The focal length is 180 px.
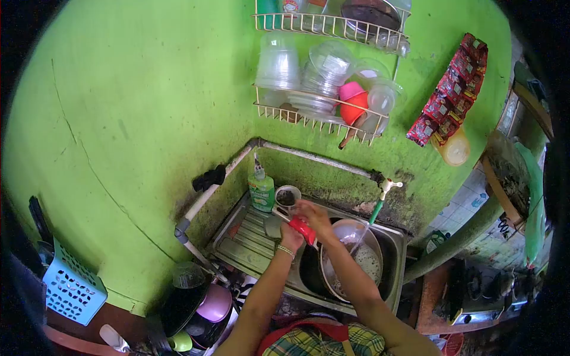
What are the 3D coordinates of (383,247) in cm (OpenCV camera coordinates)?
(44.4, 27.5, 65.7)

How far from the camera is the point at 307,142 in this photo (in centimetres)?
60.4

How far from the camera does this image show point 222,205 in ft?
2.192

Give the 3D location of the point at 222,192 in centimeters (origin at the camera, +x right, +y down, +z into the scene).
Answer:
(-20.8, 3.3, 63.0)

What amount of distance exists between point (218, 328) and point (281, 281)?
306 mm

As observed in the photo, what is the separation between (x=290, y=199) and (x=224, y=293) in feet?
1.482

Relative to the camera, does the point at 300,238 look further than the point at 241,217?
No

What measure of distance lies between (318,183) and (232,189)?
34.3 cm

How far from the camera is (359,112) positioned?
1.178 feet

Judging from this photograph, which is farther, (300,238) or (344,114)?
(300,238)

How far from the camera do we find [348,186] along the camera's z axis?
2.150 ft

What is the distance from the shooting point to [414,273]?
74.9 cm

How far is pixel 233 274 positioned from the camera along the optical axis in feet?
2.733

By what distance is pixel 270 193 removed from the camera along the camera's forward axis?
2.137ft

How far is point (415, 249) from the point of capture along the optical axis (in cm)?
78.3

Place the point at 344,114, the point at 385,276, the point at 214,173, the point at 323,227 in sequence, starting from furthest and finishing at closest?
the point at 385,276 > the point at 214,173 > the point at 323,227 > the point at 344,114

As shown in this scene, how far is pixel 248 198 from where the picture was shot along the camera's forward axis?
767mm

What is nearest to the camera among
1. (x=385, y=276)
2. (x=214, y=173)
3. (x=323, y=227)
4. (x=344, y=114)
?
(x=344, y=114)

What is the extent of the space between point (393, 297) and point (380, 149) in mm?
532

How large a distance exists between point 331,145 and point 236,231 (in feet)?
1.553

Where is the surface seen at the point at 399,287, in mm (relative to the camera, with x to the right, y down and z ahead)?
(448, 389, 491)

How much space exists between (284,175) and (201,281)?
0.524m
